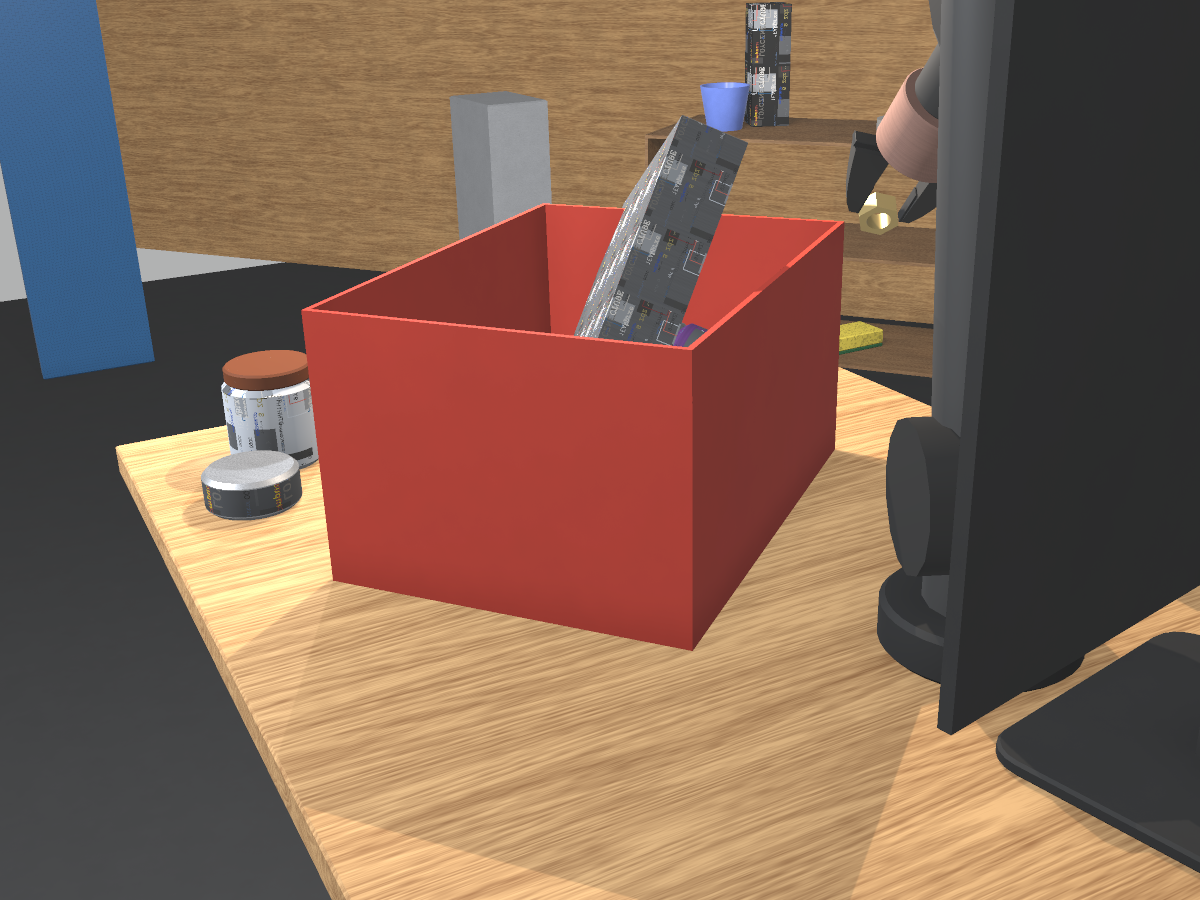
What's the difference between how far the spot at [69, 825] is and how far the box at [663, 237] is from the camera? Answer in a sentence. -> Compared with the box at [663, 237], the spot at [69, 825] is farther from the lens by 42.4 inches.
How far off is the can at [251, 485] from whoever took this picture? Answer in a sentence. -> The distance between the lens and the can at [251, 485] is 44.2 inches.
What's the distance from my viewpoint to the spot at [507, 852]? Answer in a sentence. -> Seen from the camera, the spot at [507, 852] lies at a depth of 28.3 inches.
